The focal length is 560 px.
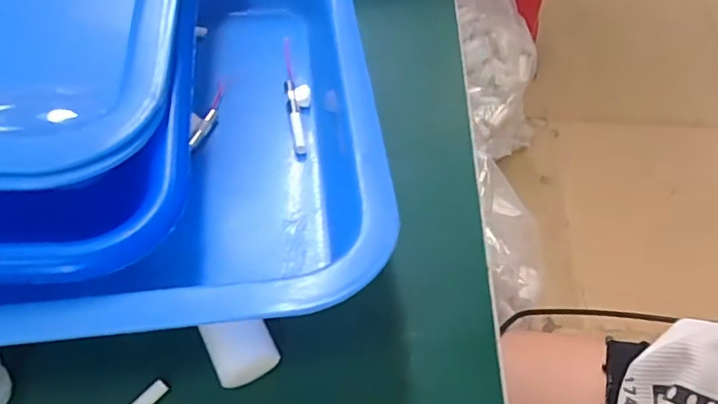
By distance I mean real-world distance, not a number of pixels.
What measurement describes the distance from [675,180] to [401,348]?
3.617 feet

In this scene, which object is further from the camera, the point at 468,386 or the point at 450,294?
the point at 450,294

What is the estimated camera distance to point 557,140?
1209mm

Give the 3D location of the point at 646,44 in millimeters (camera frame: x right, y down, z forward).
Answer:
(884, -484, 1727)

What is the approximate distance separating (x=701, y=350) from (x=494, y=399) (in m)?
0.232

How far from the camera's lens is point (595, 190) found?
1.147 m

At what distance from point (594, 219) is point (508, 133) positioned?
24.9cm

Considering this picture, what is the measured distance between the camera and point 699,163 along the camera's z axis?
1137mm

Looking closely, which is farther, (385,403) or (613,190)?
(613,190)

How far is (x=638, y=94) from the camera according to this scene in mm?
1768

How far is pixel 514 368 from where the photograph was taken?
0.426 metres

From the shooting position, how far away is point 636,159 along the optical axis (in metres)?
1.155

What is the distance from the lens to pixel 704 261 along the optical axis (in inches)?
42.01

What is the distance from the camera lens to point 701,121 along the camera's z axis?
1804mm

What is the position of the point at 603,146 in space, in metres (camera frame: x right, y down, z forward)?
(0.515, -0.116, 1.181)

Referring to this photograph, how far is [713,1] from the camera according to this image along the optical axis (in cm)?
161.4

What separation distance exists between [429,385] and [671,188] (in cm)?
109.4

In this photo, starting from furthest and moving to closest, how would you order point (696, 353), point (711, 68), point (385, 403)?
point (711, 68) → point (696, 353) → point (385, 403)

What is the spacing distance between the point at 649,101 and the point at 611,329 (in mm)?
1082

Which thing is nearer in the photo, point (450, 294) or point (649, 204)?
point (450, 294)

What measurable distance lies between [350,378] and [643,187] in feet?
3.576

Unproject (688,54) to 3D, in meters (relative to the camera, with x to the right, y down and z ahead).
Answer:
(1.013, -0.454, 1.726)

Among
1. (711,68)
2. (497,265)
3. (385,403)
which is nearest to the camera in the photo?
(385,403)
